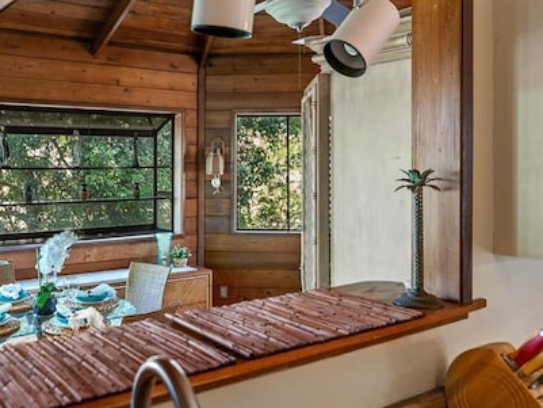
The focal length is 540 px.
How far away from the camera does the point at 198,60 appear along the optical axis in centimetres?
484

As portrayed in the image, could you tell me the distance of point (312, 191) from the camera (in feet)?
8.59

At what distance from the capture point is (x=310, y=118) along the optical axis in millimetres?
2639

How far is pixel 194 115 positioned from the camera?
16.0ft

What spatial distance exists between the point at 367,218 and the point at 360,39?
1.06 m

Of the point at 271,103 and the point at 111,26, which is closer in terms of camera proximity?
the point at 111,26

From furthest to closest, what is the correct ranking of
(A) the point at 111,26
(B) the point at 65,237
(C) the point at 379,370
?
(A) the point at 111,26, (B) the point at 65,237, (C) the point at 379,370

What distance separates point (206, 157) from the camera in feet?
16.1

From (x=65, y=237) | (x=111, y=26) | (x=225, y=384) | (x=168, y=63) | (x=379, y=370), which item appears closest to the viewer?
(x=225, y=384)

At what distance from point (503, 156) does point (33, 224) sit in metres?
3.70

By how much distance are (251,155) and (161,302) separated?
6.12 ft

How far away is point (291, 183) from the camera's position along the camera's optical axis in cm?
516

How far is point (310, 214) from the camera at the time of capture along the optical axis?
8.78 feet

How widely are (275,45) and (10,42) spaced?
2267 mm

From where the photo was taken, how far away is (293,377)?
1158 mm

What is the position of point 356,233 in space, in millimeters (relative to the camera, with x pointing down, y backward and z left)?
(114, -2148, -329)

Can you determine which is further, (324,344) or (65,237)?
(65,237)

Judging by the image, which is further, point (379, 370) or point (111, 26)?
point (111, 26)

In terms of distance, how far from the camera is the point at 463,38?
1.45m

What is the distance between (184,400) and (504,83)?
4.31 feet

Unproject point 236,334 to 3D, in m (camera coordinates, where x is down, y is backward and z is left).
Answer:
(0.28, -1.16, 0.08)

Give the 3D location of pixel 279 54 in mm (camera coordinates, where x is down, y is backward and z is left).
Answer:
(-1394, -4963, -72)

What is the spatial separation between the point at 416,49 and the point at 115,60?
343 cm
